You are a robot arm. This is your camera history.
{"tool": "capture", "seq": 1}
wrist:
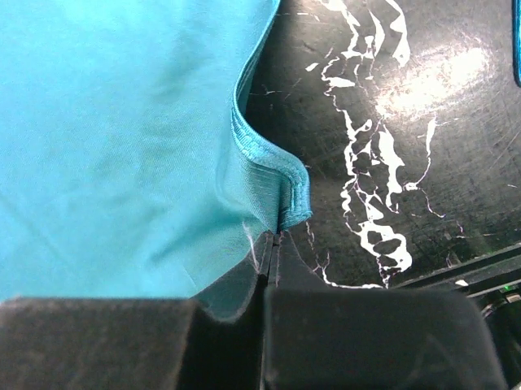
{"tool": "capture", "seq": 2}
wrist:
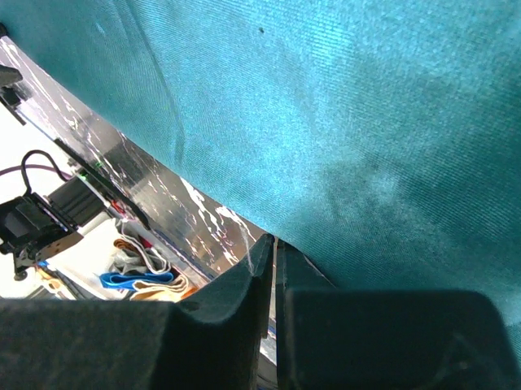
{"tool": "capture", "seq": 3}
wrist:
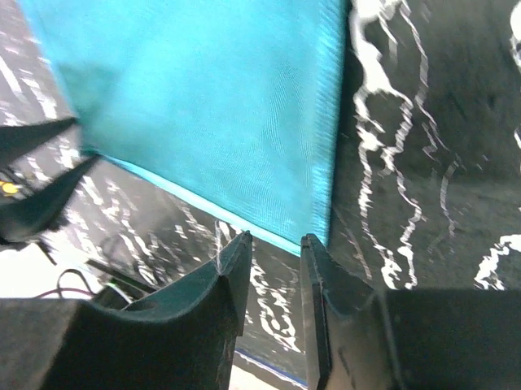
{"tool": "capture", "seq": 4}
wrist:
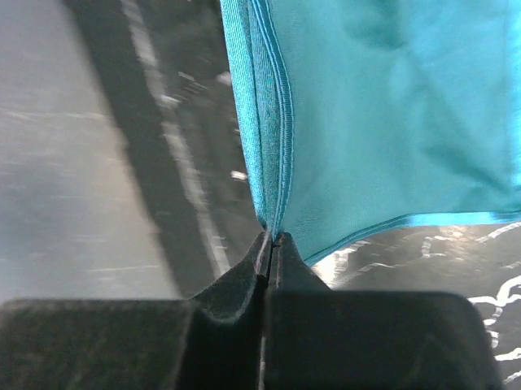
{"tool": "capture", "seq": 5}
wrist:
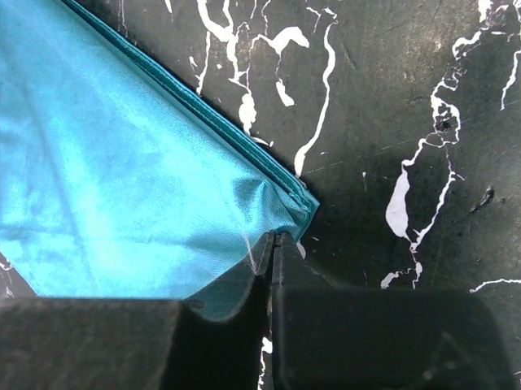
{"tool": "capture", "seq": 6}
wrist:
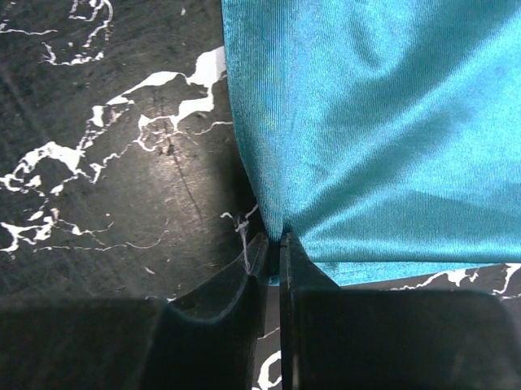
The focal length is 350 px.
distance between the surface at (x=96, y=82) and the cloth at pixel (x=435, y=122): 13.4 centimetres
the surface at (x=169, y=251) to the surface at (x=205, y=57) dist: 8.1 centimetres
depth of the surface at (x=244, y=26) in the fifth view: 14.3 centimetres
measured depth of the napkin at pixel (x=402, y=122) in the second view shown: 6.5 centimetres
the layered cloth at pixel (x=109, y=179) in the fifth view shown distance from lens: 21.1 centimetres
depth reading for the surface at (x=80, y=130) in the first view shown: 22.2 centimetres
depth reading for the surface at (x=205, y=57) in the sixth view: 13.6 centimetres
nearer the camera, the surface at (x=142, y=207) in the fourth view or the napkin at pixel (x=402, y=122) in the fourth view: the napkin at pixel (x=402, y=122) in the fourth view
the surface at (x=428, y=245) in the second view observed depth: 8.1 centimetres
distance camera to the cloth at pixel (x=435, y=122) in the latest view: 14.1 centimetres
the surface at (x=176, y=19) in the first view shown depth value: 18.2 centimetres
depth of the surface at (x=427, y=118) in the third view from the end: 24.0 centimetres
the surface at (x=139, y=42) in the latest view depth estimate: 13.4 centimetres
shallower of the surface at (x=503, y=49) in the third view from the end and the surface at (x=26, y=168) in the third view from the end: the surface at (x=503, y=49) in the third view from the end
